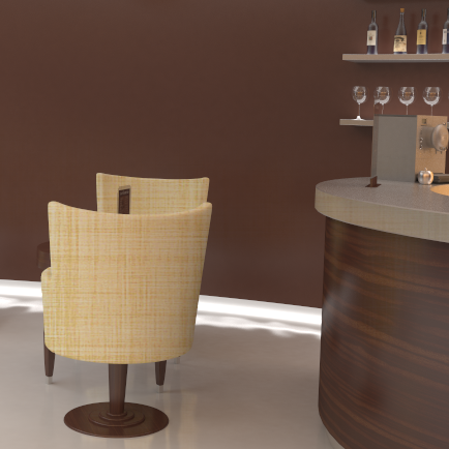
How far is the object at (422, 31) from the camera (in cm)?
582.4
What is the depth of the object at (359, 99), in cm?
605.8
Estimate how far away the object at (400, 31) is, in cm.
590.7
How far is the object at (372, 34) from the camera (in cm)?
598.9
